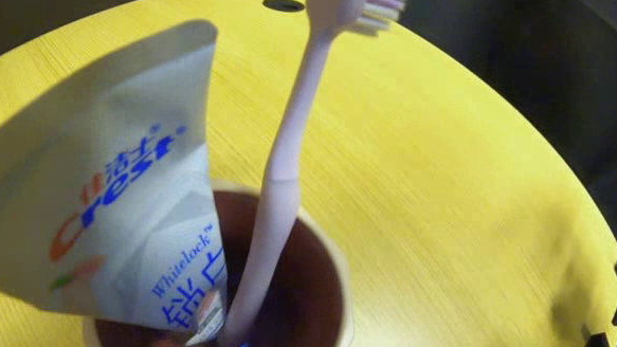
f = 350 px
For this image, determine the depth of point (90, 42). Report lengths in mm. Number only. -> 293
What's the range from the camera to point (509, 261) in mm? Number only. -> 245
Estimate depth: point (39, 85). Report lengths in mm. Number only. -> 246
